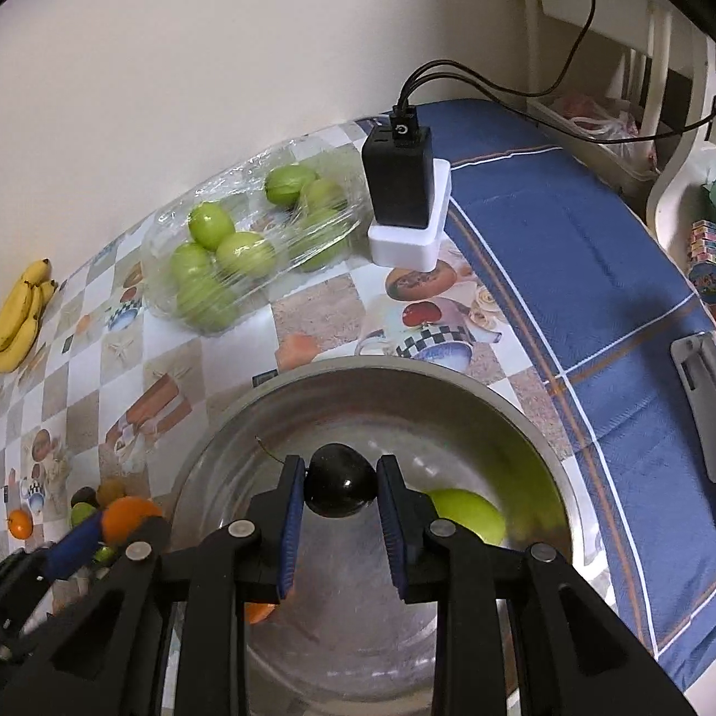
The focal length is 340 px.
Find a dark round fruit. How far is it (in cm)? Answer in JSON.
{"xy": [342, 488], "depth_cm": 11.4}
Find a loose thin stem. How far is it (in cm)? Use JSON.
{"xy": [266, 450], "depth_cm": 20.8}
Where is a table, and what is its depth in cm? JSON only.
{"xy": [586, 247], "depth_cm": 20.8}
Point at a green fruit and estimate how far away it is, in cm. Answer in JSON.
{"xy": [471, 515], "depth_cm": 14.0}
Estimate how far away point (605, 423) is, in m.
0.163
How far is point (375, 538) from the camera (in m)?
0.178
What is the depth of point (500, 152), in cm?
27.2
